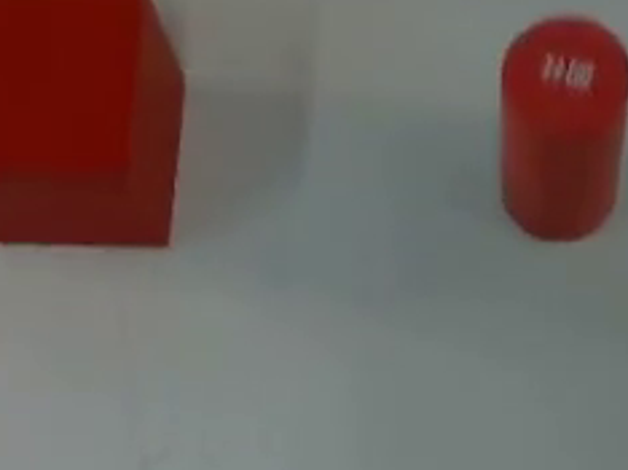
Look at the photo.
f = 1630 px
In this picture, how far from the camera is the cylinder? Use inches. Return JSON.
Answer: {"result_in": 14}
In this picture, how far from the camera is the cube? Use inches. Return JSON.
Answer: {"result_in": 15}
Looking at the cylinder, how wide is it? Use inches. Return JSON.
Answer: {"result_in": 1}
